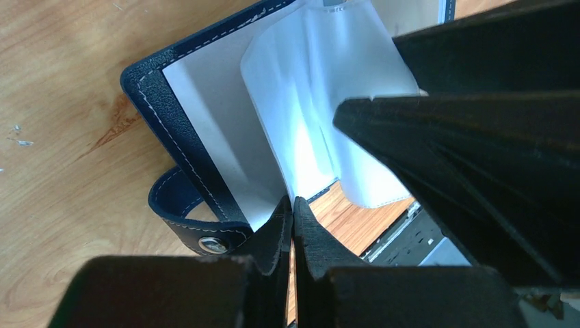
Depth reading at pixel (267, 233)?

0.094 metres

What is the direct line distance between pixel (273, 249) and pixel (250, 168)?

0.051 metres

What's the depth of pixel (273, 249) in this frame?

0.082 metres

Give me the depth of pixel (250, 168).

0.126 metres

What's the spatial distance between pixel (498, 250) and pixel (241, 214)?

0.098 metres

Measure how far pixel (401, 256) and pixel (544, 266) are from each other.

0.230 metres

Estimate how far from the lens pixel (401, 256) is.

0.295 metres

